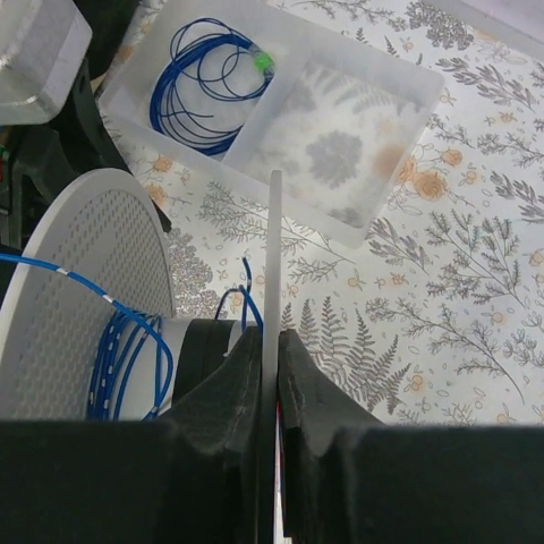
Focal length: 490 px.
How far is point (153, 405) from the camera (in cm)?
16.6
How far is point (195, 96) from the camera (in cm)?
52.7
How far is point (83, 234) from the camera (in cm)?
15.4
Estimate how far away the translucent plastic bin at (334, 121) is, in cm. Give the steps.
Physical size ≈ 30.2 cm
Opposite edges: (142, 42), (402, 164)
Size in pixels = √((402 - 142)² + (164 - 42)²) = 287 px
Depth = focal length · physical size / size in pixels = 490 · 30.2 / 287 = 51.6 cm
